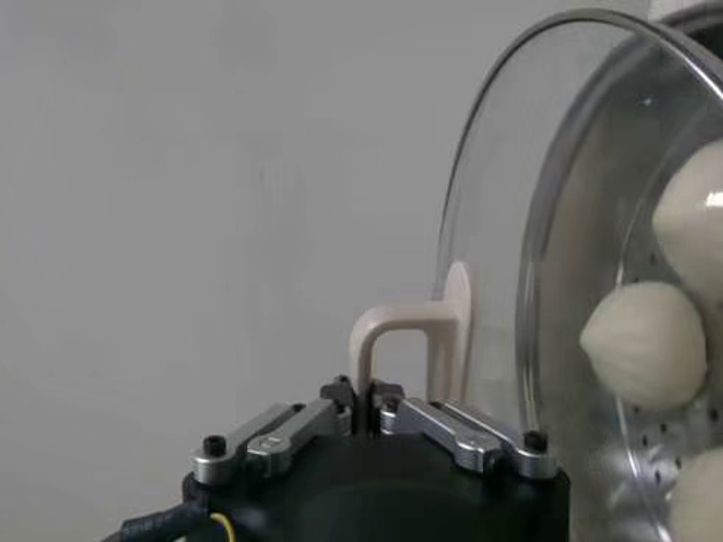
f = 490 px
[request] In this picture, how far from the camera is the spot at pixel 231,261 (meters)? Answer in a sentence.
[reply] The camera is separated from the spot at pixel 231,261 by 0.563 meters.
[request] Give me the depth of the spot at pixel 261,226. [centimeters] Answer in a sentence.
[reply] Seen from the camera, the spot at pixel 261,226 lies at a depth of 56.3 centimeters.
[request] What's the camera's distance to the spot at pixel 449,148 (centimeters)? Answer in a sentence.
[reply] The spot at pixel 449,148 is at a depth of 57.1 centimeters.
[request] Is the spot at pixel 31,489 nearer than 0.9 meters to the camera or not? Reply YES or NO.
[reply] YES
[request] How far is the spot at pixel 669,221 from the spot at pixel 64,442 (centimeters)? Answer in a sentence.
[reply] The direct distance between the spot at pixel 669,221 and the spot at pixel 64,442 works out to 64.8 centimeters.
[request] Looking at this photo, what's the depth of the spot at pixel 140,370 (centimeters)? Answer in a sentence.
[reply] In this image, the depth of the spot at pixel 140,370 is roughly 56.4 centimeters.
